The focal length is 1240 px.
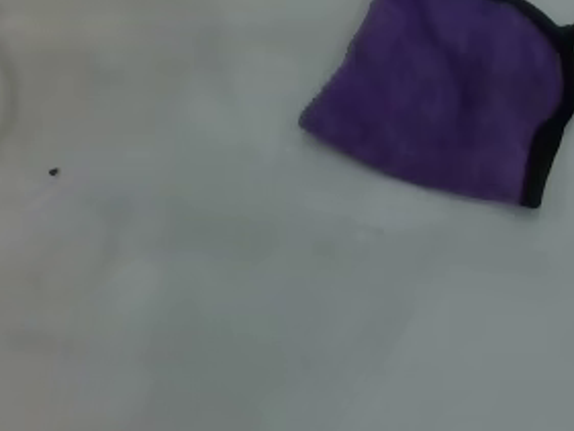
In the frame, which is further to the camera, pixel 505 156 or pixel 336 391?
pixel 505 156

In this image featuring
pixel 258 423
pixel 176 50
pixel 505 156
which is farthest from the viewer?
pixel 176 50

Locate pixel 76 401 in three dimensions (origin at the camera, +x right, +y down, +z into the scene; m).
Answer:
(-0.087, 0.078, 0.524)

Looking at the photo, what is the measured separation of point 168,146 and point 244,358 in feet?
0.40

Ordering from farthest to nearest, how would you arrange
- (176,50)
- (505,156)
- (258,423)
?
(176,50)
(505,156)
(258,423)

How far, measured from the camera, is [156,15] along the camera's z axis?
645mm

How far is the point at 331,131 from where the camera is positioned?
1.938 ft

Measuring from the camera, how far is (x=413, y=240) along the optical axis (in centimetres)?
55.8

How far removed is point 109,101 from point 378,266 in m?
0.16

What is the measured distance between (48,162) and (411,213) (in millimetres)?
172

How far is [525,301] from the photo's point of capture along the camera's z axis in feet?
1.76

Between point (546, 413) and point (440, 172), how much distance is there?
0.421 feet

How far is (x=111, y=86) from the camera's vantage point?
62.1 centimetres

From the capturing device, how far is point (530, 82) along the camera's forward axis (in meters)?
0.59

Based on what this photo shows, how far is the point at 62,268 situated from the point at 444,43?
0.21 m

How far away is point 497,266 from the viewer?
54.7 cm

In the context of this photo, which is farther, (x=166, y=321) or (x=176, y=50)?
(x=176, y=50)

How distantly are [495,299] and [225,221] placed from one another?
0.420 feet

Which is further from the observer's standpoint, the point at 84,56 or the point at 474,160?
the point at 84,56

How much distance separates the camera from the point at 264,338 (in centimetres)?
53.5

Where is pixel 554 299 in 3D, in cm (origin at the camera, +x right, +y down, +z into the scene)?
(11.7, 3.6, 53.5)

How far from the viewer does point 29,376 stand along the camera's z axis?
0.53m

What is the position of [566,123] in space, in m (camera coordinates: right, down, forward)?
(0.133, -0.044, 0.584)
